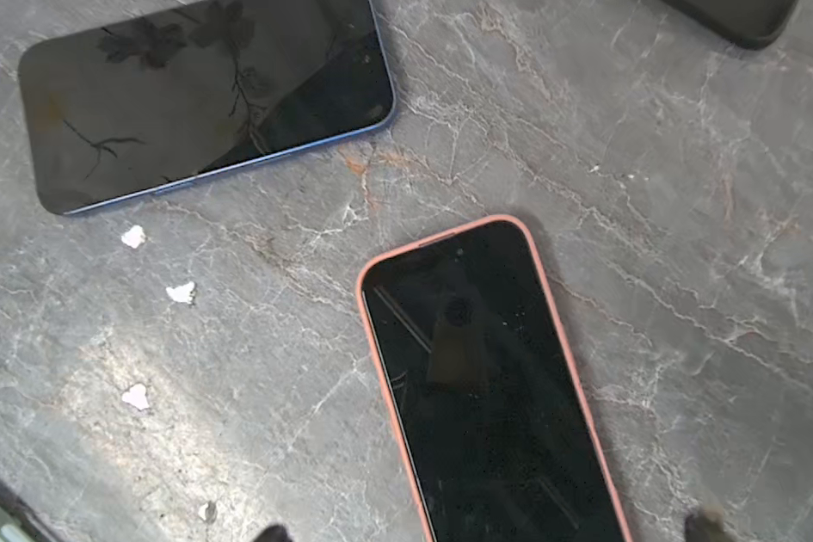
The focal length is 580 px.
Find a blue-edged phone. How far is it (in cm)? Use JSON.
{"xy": [208, 91], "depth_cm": 24.1}
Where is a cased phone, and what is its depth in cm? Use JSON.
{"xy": [495, 439], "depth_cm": 23.0}
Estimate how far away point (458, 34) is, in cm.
26.0
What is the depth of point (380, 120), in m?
0.241
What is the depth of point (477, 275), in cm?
23.6
